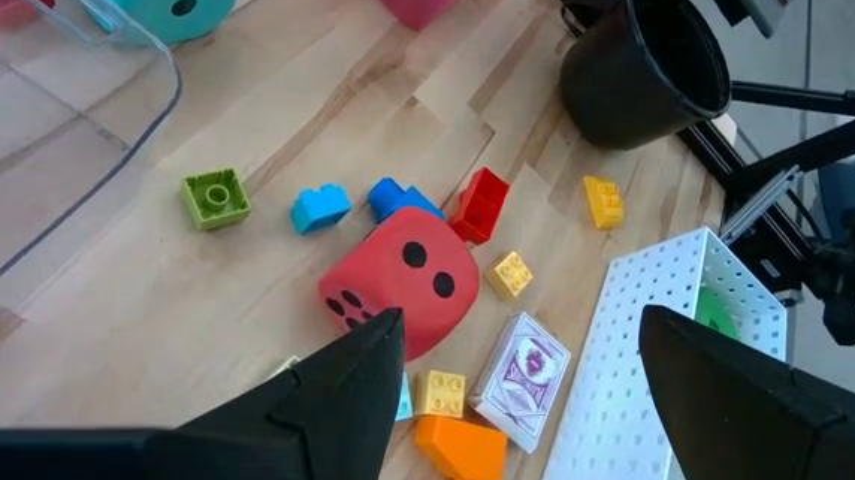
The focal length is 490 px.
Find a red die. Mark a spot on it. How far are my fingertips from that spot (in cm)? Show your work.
Where the fingertips would meet: pixel (527, 325), depth ≈ 11.0 cm
Red die: pixel (399, 272), depth ≈ 30.3 cm
Ahead = object depth − fingertip depth = 30.3 − 11.0 = 19.3 cm
Right of the fingertips ≈ -6.1 cm
Down from the fingertips ≈ 0.1 cm
Distance = √(ahead² + right² + down²) = √(19.3² + (-6.1)² + 0.1²) = 20.2 cm
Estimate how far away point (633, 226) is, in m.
0.596
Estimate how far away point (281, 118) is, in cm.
37.5
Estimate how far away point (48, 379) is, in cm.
25.4
